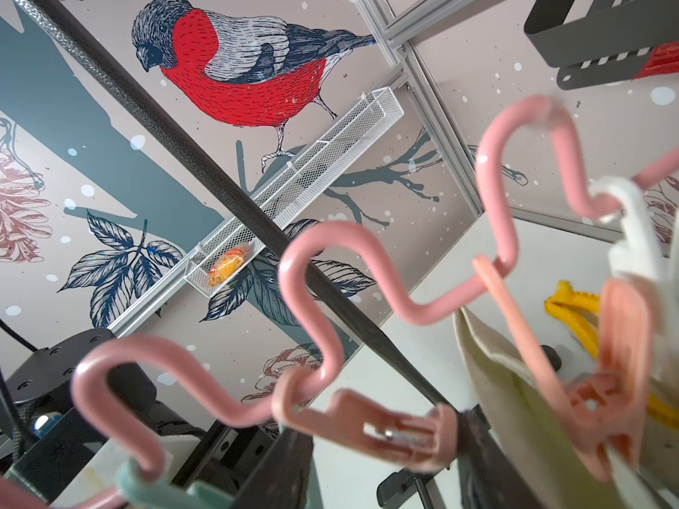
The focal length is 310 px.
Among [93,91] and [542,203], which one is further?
[542,203]

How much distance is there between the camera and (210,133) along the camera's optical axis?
58.0 centimetres

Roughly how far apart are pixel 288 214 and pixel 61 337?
16.94 inches

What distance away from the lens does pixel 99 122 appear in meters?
0.536

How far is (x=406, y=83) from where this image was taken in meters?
0.629

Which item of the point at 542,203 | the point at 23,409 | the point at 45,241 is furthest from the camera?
the point at 542,203

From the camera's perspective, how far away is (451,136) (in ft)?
2.220

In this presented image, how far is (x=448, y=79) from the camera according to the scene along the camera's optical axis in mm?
583

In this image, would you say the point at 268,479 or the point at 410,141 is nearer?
the point at 268,479

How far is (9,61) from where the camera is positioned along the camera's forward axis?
0.492 meters

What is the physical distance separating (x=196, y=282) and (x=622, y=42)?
1.899ft

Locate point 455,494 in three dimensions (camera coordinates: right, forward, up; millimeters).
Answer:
(154, 400, -294)

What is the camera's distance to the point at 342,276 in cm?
72.9

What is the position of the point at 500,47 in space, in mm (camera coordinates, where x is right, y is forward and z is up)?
(251, 447, 301)

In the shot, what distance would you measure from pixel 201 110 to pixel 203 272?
26.0 centimetres

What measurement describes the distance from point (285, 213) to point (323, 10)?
0.353m

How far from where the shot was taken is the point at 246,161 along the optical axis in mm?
607

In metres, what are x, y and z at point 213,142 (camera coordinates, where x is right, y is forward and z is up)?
(-0.218, 0.584, 0.187)

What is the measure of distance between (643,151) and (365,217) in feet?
1.599

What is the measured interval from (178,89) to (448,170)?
56.5cm

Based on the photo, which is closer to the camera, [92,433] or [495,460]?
[495,460]

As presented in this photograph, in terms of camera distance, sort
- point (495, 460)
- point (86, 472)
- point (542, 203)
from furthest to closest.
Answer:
point (542, 203)
point (86, 472)
point (495, 460)

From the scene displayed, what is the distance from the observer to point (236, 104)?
1.895ft
